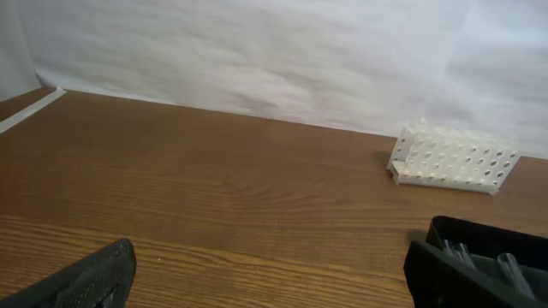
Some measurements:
Find the depth of the white perforated plastic rack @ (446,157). In cm, please. Answer in JSON.
Answer: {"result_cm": 43.9}
teleop check: sideways distance from claw to the white perforated plastic rack (cm)? Answer in JSON. Positive means right.
Answer: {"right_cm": 27.4}
